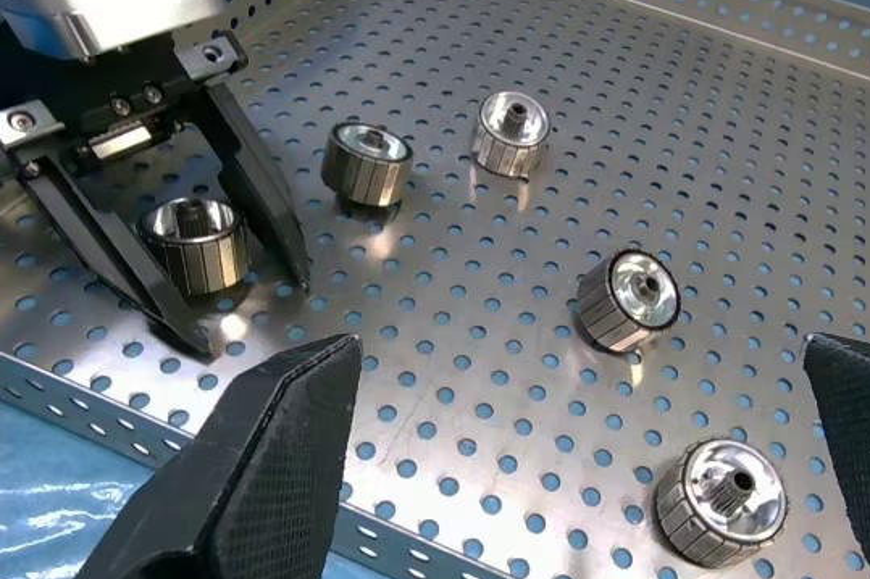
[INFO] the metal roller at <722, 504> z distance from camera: 195mm
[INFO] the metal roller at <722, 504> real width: 42mm
